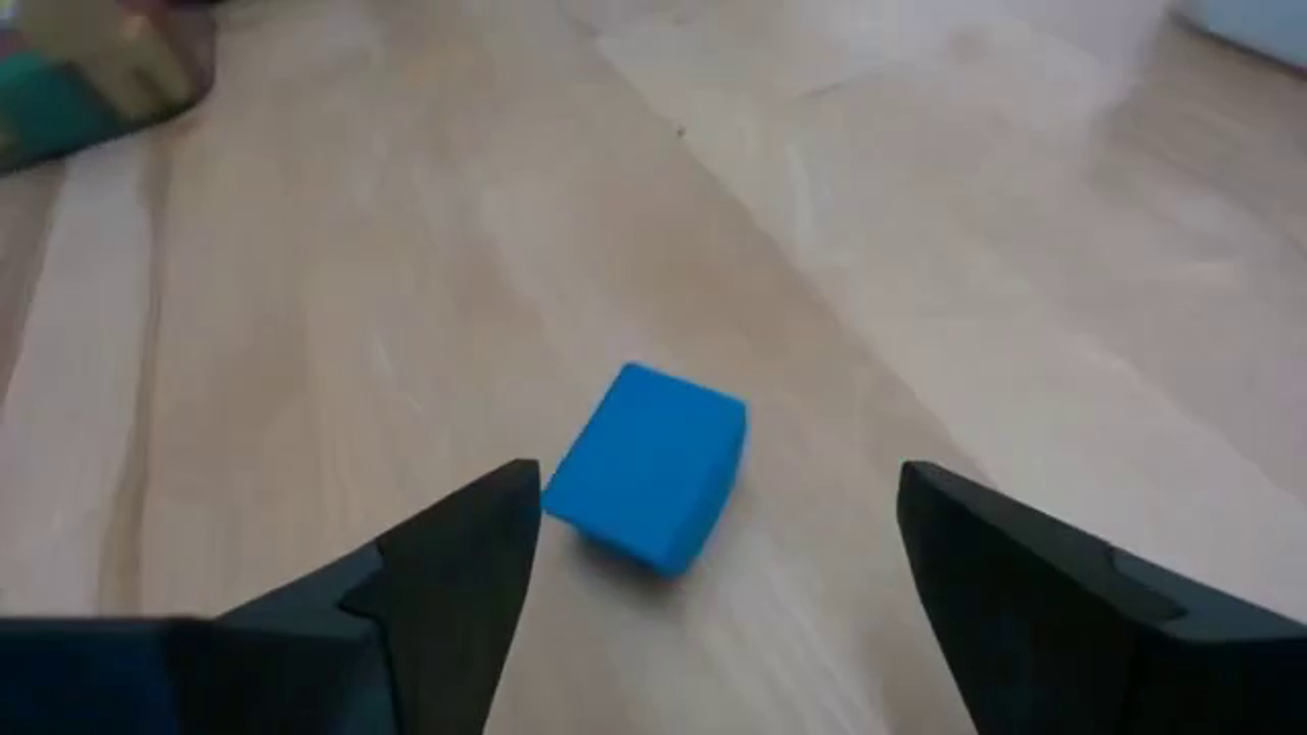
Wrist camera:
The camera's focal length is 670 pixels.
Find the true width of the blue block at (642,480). 1.3 inches.
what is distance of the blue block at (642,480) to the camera 5.2 inches.
